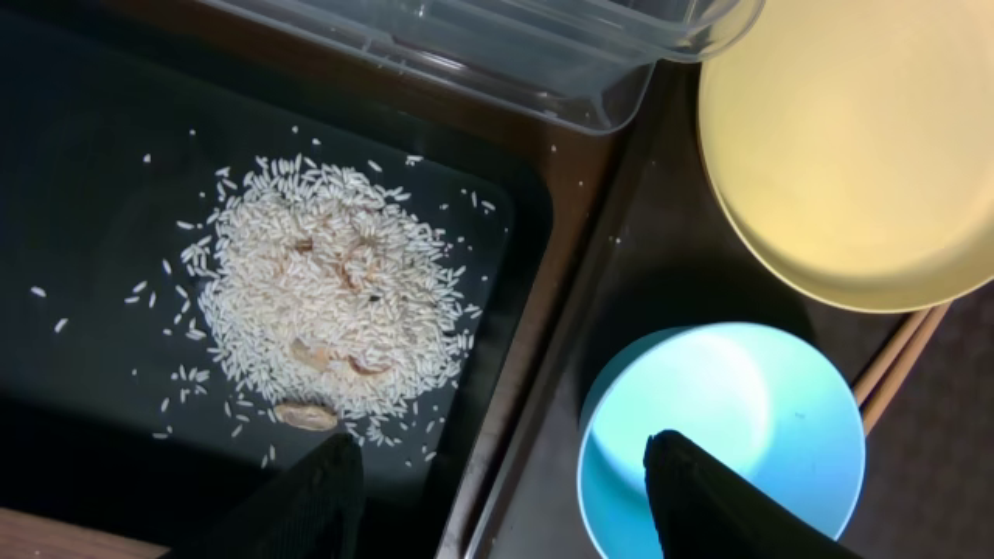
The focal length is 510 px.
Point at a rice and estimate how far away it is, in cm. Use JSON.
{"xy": [330, 281], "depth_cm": 21.6}
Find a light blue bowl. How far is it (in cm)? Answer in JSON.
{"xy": [730, 382], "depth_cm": 24.3}
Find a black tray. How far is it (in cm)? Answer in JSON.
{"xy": [98, 109], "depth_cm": 20.8}
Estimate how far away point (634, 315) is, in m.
0.238
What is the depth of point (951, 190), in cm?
24.2
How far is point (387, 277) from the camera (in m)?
0.220
